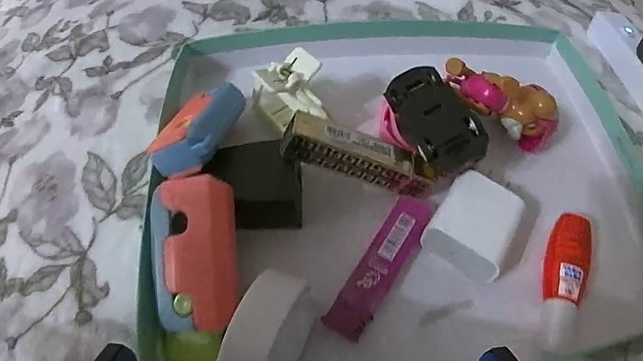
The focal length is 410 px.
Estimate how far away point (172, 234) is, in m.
0.179
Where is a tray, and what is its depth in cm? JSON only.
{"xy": [620, 152], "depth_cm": 20.8}
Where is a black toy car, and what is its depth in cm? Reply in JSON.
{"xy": [435, 119], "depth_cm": 19.5}
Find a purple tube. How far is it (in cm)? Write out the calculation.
Position in the image: (378, 268)
Endpoints: (362, 256), (398, 278)
Span in pixels = sqrt((398 - 362)^2 + (278 - 256)^2) = 42 px
Physical span ≈ 2.1 cm
Depth = focal length * physical span / span in pixels = 410 * 2.1 / 42 = 20.5 cm
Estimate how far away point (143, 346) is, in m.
0.167
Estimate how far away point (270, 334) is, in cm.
14.9
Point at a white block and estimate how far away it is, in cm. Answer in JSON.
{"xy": [474, 225], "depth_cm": 18.1}
